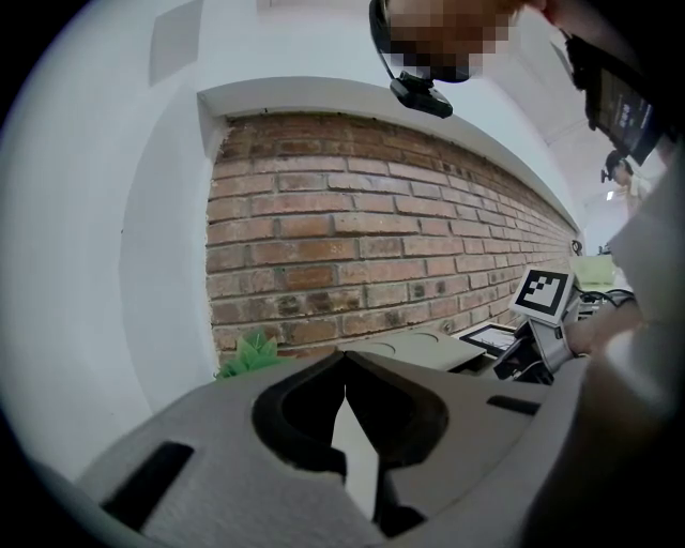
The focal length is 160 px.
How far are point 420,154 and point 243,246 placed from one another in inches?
23.55

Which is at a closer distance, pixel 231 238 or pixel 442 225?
pixel 231 238

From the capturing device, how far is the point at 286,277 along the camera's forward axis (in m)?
0.334

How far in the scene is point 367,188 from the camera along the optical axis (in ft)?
1.277

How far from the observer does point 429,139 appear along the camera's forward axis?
0.459 meters

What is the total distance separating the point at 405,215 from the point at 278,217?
12.66 inches

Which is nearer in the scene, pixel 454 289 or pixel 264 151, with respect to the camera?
pixel 264 151

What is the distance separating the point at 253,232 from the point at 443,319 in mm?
543

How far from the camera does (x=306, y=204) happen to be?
354 millimetres

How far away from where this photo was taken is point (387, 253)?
38.7 cm

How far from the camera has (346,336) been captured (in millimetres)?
351

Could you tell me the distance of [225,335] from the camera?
11.68 inches

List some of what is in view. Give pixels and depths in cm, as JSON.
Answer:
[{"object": "box", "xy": [416, 347], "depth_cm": 28.4}]

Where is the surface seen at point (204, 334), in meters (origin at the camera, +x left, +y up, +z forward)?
(0.294, -0.132, 0.271)

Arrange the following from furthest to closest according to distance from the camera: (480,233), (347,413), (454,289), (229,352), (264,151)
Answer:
(480,233) > (454,289) > (264,151) > (229,352) > (347,413)

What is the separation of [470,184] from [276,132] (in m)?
0.698

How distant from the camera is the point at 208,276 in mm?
298

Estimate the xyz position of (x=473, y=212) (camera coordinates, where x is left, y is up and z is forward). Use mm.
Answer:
(-477, 220, 473)
